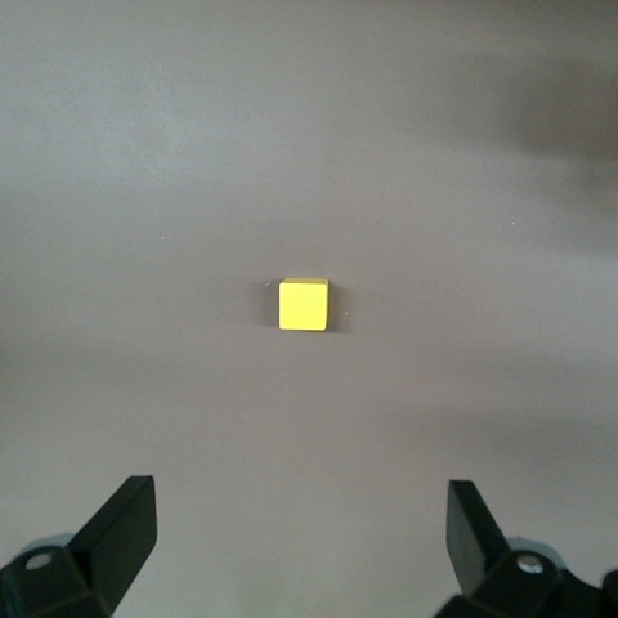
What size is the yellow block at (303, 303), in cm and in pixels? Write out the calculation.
Actual span ≈ 5.4 cm
Edge pixels: (303, 278), (303, 330)
Span in pixels = 330 − 278 = 52 px
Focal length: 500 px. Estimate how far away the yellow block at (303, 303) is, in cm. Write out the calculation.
Depth = focal length × actual span ÷ span in pixels = 500 × 5.4 ÷ 52 = 51.9 cm
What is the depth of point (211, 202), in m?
0.556
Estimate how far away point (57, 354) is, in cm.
59.5
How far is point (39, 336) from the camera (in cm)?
59.1
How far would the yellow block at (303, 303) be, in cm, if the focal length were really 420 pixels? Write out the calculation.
Depth = focal length × actual span ÷ span in pixels = 420 × 5.4 ÷ 52 = 43.6 cm
